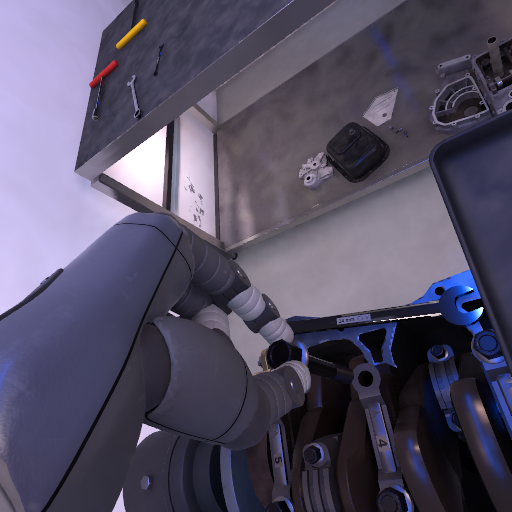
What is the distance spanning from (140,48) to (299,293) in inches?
40.93

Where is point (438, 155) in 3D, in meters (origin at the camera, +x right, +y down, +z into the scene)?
(0.112, -0.062, 0.239)

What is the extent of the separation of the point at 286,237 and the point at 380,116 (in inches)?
23.67

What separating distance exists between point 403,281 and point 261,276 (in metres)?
0.609

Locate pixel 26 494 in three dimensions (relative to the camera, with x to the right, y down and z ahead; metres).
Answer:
(-0.036, 0.037, 0.061)

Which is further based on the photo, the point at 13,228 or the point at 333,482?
the point at 13,228

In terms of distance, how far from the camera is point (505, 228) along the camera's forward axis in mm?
216

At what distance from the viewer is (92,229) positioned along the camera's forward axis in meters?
1.321

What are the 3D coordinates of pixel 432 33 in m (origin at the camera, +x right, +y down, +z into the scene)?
(0.669, -0.844, 1.474)

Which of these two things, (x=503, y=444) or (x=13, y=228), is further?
(x=13, y=228)

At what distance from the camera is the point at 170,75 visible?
1088 mm

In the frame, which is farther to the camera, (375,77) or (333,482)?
(375,77)

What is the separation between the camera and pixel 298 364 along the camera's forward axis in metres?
0.178

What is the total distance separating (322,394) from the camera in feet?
1.051

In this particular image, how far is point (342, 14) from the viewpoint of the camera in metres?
1.991

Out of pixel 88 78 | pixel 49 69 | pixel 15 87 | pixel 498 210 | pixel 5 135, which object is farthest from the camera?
pixel 88 78

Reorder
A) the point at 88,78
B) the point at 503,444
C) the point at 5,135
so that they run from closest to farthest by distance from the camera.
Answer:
the point at 503,444, the point at 5,135, the point at 88,78

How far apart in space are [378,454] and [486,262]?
0.137 metres

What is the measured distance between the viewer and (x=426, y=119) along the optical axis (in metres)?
1.355

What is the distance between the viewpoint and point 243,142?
1942 mm

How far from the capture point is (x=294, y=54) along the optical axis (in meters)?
2.115

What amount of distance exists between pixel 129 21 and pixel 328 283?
1248 mm

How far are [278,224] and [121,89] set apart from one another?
2.467 ft
